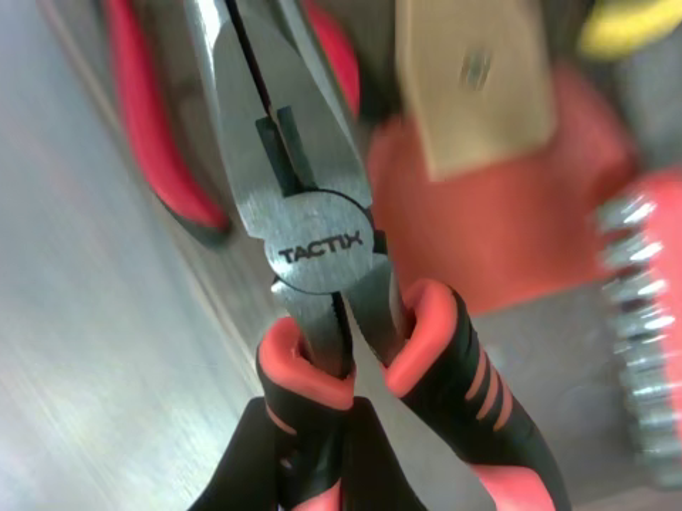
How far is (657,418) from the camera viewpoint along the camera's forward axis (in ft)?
0.554

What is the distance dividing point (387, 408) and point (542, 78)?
0.123 metres

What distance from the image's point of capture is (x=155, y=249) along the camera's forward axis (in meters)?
0.156

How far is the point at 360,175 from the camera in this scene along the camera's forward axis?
0.082 m

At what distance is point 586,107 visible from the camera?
0.448ft

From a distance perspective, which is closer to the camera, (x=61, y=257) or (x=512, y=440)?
(x=512, y=440)

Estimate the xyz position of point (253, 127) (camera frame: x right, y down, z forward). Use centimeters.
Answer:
(-1.5, -2.2, 7.8)

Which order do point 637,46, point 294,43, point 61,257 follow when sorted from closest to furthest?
point 294,43
point 637,46
point 61,257

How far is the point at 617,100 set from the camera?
0.452ft

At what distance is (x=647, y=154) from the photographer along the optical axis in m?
0.144

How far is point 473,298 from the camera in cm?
16.1

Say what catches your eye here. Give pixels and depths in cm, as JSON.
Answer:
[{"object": "pliers", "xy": [323, 256], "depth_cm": 8.3}]

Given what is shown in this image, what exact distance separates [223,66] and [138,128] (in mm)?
73

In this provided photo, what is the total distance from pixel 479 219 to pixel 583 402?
8.9 centimetres

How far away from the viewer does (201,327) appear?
166 mm

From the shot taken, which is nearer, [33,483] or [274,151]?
[274,151]

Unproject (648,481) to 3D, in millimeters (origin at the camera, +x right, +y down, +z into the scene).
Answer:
(124, 92, 196)

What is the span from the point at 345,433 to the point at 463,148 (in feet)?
0.286
